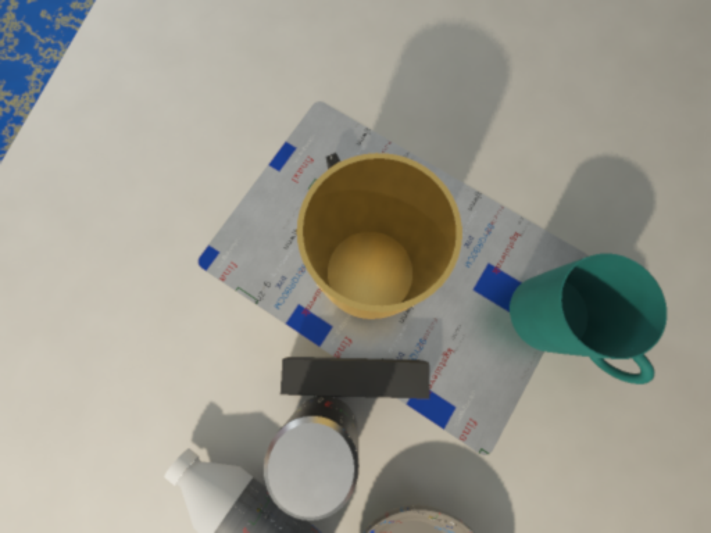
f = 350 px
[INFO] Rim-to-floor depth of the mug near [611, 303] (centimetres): 10 cm
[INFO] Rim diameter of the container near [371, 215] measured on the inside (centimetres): 11 cm
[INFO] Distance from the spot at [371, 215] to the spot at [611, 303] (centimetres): 26 cm
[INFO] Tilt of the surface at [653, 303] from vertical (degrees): 0°
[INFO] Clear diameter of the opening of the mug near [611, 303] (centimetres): 9 cm
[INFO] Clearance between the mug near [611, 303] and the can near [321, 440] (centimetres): 20 cm
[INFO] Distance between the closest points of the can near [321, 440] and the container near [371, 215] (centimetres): 9 cm
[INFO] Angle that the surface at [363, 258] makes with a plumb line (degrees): 90°
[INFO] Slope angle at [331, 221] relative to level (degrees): 89°
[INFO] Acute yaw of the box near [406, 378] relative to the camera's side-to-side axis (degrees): 1°
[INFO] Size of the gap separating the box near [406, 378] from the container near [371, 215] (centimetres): 4 cm
